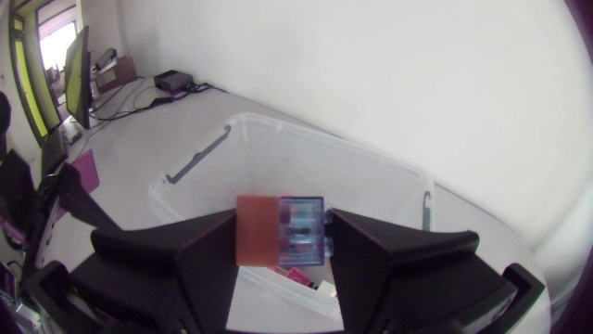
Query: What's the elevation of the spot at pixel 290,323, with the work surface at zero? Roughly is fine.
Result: It's 0 inches up.
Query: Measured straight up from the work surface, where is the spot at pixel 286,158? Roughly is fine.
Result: Its height is 5 inches.
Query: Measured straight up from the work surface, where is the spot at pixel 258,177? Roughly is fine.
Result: It's 3 inches up.
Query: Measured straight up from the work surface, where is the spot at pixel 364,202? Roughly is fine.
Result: Its height is 4 inches.
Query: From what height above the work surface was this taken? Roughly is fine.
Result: The camera is at 13 inches.
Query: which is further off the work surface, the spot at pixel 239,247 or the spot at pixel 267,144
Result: It's the spot at pixel 239,247.
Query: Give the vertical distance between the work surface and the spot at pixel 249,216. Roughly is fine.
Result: It's 9 inches up.
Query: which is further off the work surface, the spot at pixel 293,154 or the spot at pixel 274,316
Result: It's the spot at pixel 293,154.
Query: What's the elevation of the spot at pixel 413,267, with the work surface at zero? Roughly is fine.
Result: It's 11 inches up.
